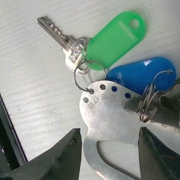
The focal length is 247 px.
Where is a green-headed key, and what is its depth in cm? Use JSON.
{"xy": [119, 32], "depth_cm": 15.8}
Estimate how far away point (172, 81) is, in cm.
15.6
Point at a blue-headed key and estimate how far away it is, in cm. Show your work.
Pixel: (139, 72)
Edge pixels: (118, 83), (175, 70)
Size in pixels = √((175 - 118)² + (83 - 70)²) = 58 px
Actual size ≈ 3.9 cm
Depth = focal length · actual size / size in pixels = 247 · 3.9 / 58 = 16.6 cm
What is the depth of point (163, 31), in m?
0.154
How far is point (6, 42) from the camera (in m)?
0.195
